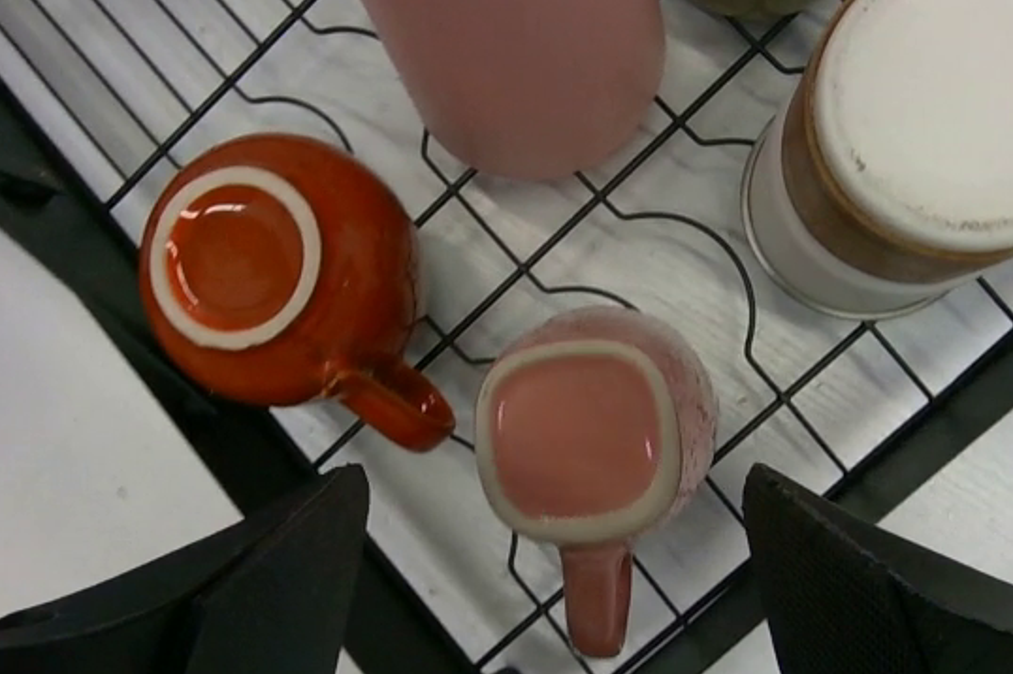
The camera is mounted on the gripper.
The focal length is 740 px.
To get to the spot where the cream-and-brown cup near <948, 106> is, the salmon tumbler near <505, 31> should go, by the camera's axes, 91 mm right, 22 mm down and 14 mm back.
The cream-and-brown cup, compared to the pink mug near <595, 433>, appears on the right side in the image.
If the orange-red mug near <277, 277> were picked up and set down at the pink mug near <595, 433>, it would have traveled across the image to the right.
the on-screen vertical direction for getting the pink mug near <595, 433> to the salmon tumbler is up
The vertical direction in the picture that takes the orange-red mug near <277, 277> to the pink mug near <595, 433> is down.
